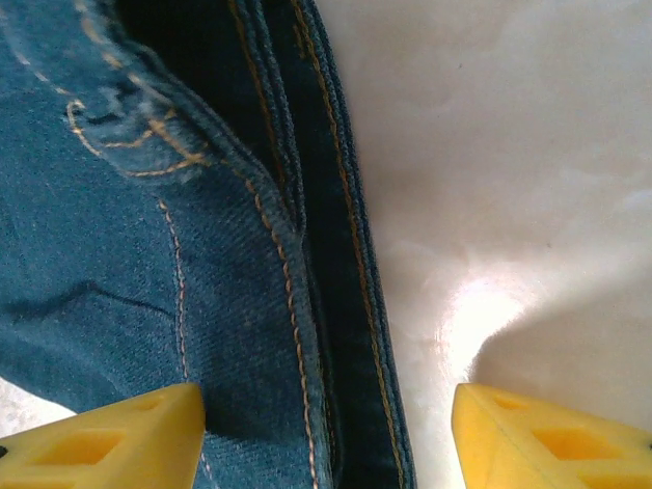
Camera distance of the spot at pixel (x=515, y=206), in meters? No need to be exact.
Estimated at 0.08 meters.
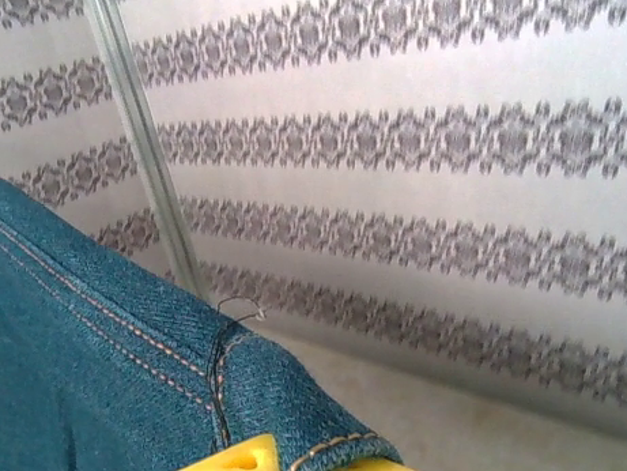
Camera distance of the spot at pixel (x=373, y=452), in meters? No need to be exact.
Estimated at 0.08 meters.
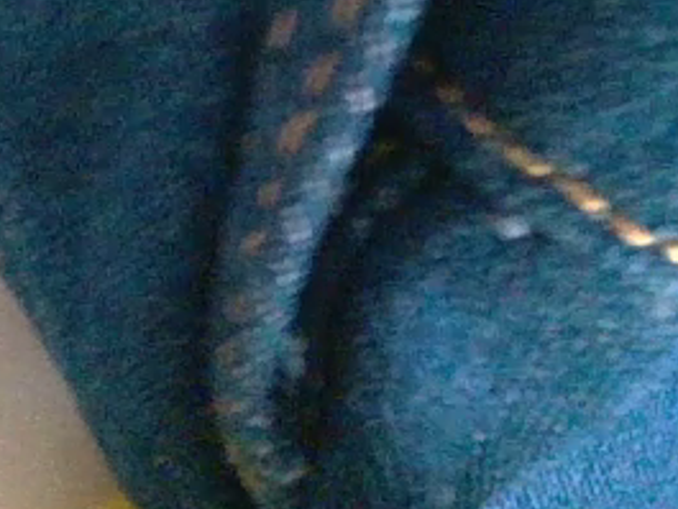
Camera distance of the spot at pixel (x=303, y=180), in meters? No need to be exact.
Estimated at 0.07 meters.
